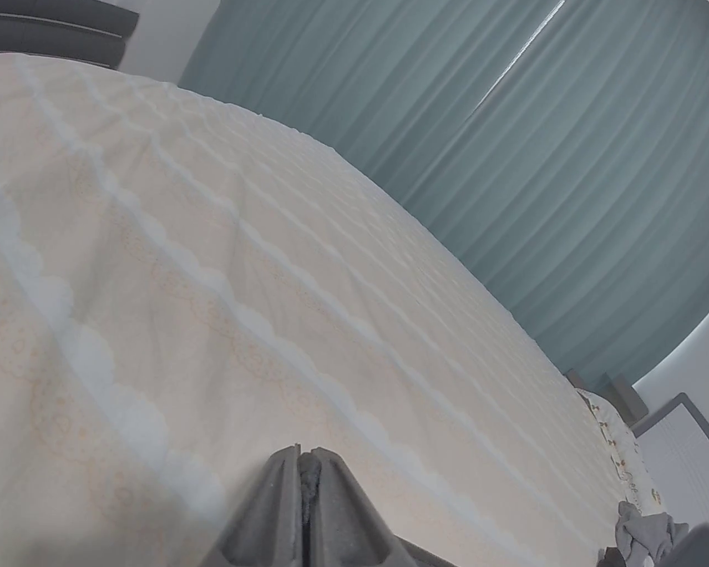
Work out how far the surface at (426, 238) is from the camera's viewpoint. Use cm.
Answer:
Roughly 84.4 cm.
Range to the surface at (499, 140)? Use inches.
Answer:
Roughly 47.2 in.
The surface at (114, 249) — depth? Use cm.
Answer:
About 10.7 cm.
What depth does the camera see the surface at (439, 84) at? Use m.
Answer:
I'd estimate 1.194 m.
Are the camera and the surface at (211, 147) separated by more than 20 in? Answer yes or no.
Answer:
no
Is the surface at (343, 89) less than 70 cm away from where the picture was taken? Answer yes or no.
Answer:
no
